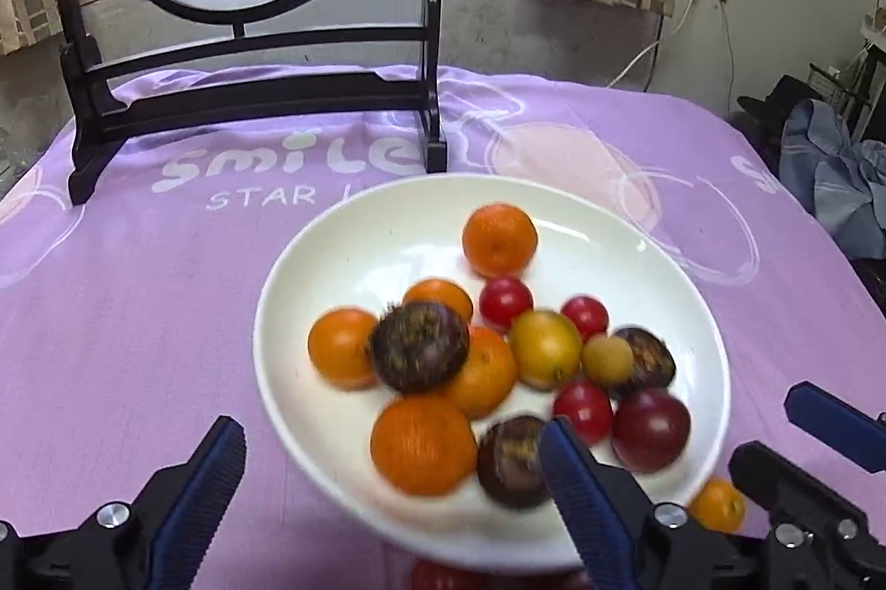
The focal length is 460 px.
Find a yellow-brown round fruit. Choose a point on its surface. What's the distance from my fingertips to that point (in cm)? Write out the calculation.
Where the fingertips would meet: at (390, 425), depth ≈ 13.1 cm
Yellow-brown round fruit: at (544, 341), depth ≈ 20.6 cm
Forward = object depth - fingertip depth = 20.6 - 13.1 = 7.5 cm
Right of the fingertips ≈ 7.2 cm
Down from the fingertips ≈ -1.8 cm
Distance = √(forward² + right² + down²) = √(7.5² + 7.2² + (-1.8)²) = 10.6 cm
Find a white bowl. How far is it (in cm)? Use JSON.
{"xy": [396, 234], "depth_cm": 29.3}
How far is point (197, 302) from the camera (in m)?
0.267
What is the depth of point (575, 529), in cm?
8.7
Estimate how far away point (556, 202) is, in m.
0.301
